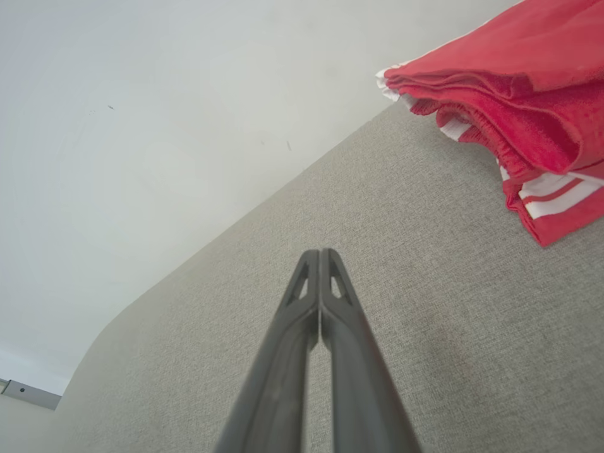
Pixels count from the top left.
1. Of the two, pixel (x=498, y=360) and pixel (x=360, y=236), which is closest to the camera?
Pixel (x=498, y=360).
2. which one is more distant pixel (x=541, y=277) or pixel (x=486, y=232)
Pixel (x=486, y=232).
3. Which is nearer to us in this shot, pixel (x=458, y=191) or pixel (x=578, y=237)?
Pixel (x=578, y=237).
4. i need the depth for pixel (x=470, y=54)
6.7 inches.
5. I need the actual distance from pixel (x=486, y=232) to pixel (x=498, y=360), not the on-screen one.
3.0 inches.
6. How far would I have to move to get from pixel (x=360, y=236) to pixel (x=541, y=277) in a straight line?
5.2 inches.
